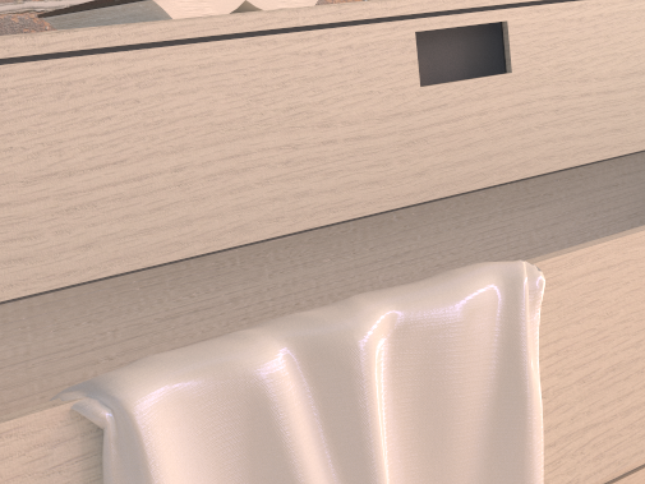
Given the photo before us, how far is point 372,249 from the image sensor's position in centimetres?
106

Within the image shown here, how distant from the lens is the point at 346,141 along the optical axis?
2.76 ft

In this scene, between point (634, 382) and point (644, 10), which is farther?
point (644, 10)

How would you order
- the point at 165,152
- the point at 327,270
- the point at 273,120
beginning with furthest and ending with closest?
the point at 327,270
the point at 273,120
the point at 165,152

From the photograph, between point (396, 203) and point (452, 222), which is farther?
point (452, 222)

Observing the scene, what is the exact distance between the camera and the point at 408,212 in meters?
1.08

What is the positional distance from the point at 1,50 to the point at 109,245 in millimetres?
143

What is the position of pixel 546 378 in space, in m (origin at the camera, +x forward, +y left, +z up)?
(0.67, -0.13, -0.08)

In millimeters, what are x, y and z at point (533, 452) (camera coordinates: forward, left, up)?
(640, -113, -113)

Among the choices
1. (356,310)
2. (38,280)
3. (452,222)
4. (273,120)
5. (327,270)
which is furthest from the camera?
(452,222)

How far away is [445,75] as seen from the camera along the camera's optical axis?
0.95 m

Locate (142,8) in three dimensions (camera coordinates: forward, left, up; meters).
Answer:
(0.85, 0.14, 0.18)

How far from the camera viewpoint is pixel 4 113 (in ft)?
2.18

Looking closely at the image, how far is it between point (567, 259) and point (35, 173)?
12.6 inches

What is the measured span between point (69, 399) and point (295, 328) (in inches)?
4.7

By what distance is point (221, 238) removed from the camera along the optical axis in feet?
2.55

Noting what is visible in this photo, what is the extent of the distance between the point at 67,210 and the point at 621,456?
1.21ft

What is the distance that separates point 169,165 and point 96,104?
0.07m

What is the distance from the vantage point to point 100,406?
1.56ft

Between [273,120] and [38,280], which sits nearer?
[38,280]

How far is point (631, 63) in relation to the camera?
105 centimetres

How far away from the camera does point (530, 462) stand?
641 millimetres

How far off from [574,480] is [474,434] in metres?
0.10
